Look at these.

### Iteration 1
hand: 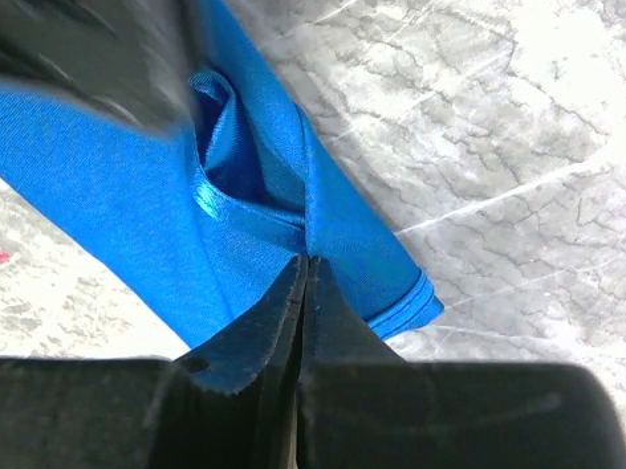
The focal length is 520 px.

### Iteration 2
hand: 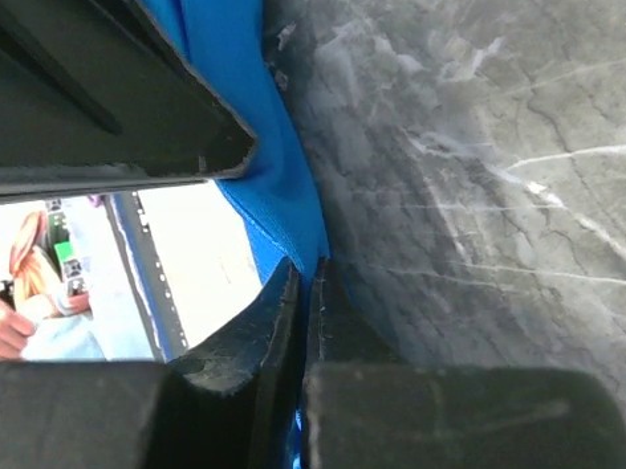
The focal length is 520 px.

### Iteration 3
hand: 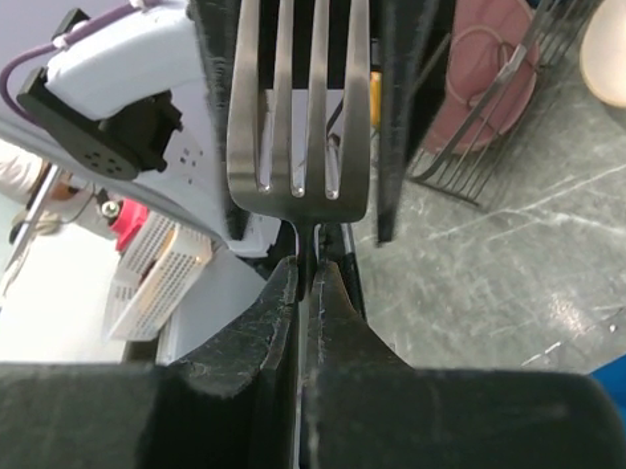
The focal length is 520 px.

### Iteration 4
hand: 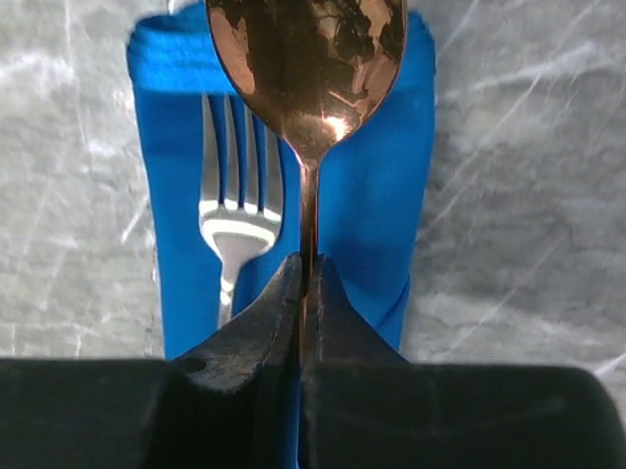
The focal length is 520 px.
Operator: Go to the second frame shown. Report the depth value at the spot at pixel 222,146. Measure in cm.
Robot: 12.5
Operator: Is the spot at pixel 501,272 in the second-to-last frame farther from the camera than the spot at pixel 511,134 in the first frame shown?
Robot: Yes
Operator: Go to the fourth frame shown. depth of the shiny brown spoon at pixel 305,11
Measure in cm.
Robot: 10.6
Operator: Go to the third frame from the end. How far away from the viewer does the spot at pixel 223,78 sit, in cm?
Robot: 14.1
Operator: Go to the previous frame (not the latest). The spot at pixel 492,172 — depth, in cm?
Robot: 59.2
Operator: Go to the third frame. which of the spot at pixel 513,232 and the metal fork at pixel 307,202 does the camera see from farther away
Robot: spot at pixel 513,232
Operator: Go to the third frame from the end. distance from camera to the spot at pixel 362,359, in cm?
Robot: 8.0
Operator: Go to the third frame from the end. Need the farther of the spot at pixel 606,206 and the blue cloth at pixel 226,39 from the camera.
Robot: blue cloth at pixel 226,39
